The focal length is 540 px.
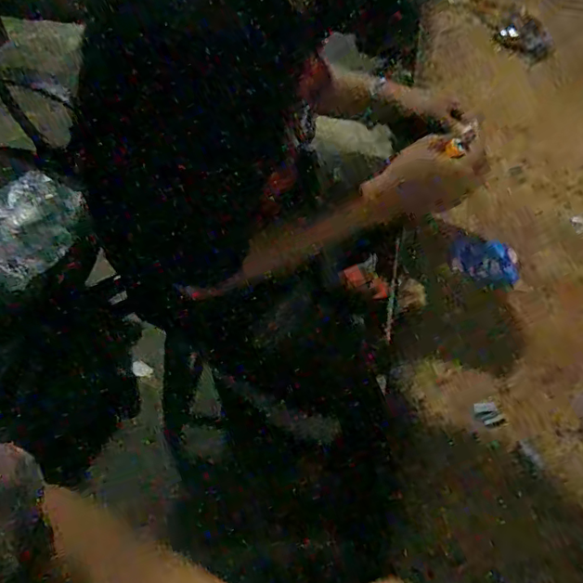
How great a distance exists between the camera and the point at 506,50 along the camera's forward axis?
953 mm

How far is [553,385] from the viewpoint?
624 millimetres

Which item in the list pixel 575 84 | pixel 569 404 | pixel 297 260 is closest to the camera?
pixel 297 260

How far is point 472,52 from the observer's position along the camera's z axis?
0.921 metres

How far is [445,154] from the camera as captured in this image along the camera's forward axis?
582mm

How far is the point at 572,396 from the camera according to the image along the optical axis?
61.7cm

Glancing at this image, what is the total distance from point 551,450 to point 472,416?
8.2 cm

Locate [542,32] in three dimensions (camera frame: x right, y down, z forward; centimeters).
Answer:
(43.8, -45.4, 98.4)

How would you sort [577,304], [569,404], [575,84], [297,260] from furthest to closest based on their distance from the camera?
[575,84] → [577,304] → [569,404] → [297,260]

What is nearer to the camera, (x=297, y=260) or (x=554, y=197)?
(x=297, y=260)

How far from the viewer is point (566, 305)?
0.682m

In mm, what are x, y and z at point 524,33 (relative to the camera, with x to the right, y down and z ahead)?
(406, -454, 985)

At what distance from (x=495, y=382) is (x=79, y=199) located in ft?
1.568

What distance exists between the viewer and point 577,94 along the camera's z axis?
93.2 centimetres

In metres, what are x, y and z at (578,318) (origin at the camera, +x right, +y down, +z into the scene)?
(0.337, 0.032, 0.672)

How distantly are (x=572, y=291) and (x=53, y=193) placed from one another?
1.989 feet

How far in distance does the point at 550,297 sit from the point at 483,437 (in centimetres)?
20.9

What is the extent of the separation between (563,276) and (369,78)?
345mm

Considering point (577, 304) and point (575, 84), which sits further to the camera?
point (575, 84)

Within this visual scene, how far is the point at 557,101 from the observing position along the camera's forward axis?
2.982ft

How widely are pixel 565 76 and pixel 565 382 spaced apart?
590mm

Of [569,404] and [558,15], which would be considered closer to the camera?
[569,404]

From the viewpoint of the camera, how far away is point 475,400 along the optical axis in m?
0.611
